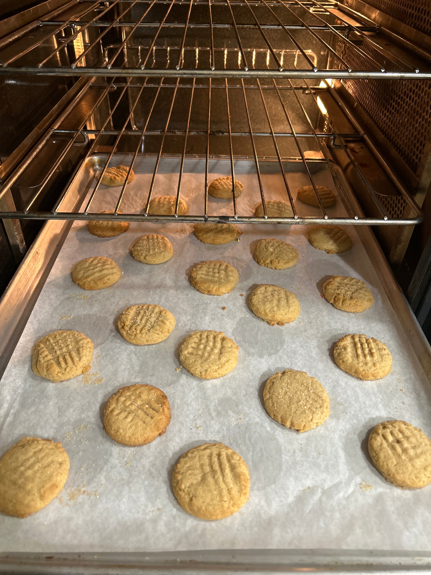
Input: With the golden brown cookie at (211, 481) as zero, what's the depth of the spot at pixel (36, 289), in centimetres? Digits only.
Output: 15.3
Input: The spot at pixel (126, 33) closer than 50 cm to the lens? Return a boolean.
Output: false
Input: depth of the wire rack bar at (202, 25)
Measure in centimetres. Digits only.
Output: 64.6
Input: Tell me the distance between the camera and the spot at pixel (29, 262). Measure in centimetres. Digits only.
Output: 61.3
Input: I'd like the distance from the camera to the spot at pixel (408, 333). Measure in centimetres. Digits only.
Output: 56.6
